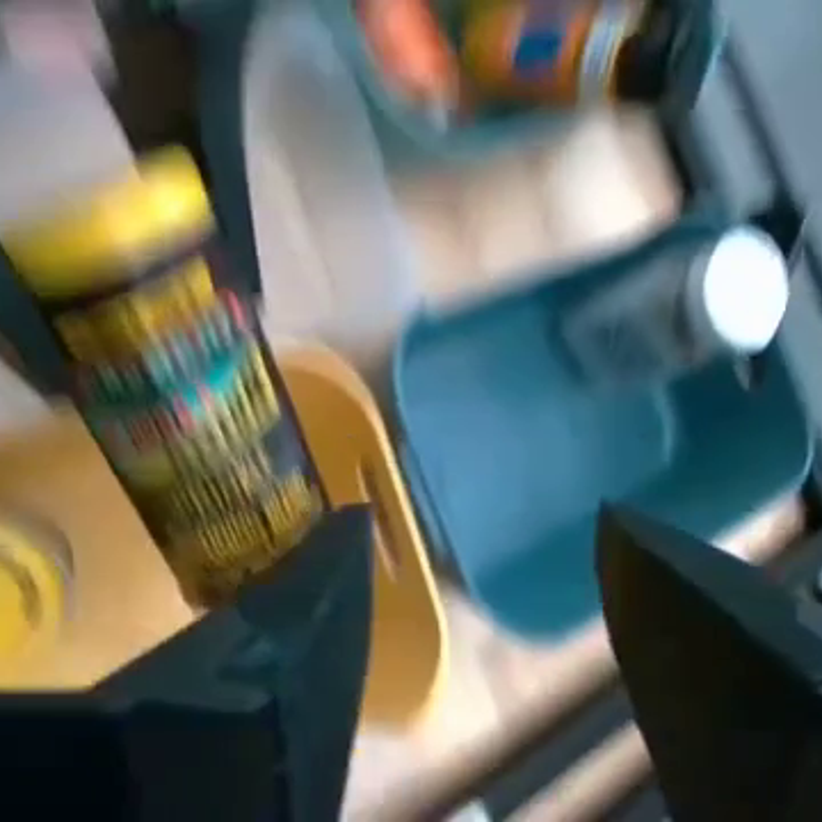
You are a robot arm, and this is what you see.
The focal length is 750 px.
(1) what's the forward distance to the yellow lid seen at 71,247 from the fingertips along the tool axis
[inches]
Solution: 2.2in
(2) What's the left-right and up-down distance between where the gripper is pointing and the yellow lid seen at 71,247? [inches]
Solution: left: 3.2in, up: 1.3in
